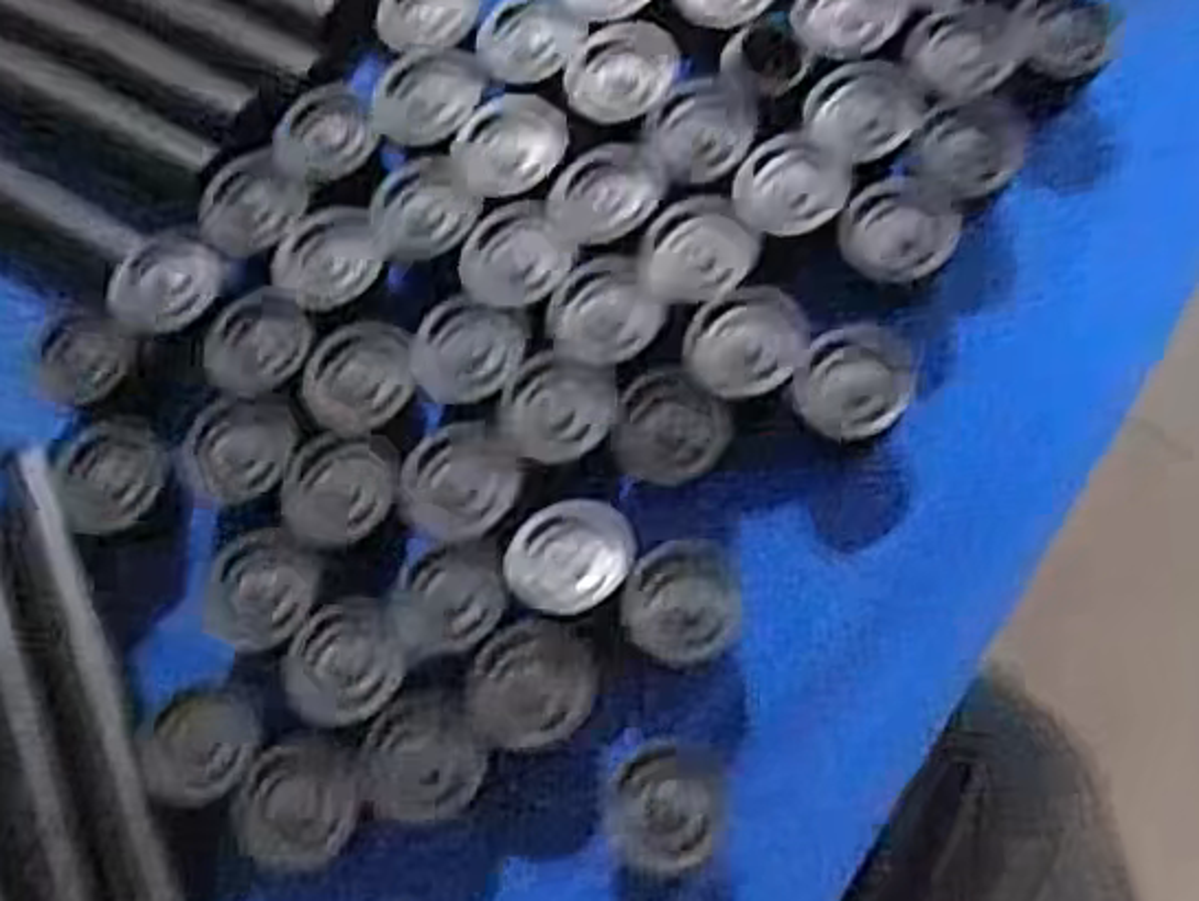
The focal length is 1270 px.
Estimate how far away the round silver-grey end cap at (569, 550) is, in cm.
38.1
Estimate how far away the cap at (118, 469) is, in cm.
41.4
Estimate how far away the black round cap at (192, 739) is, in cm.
38.0
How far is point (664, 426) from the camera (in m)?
0.39
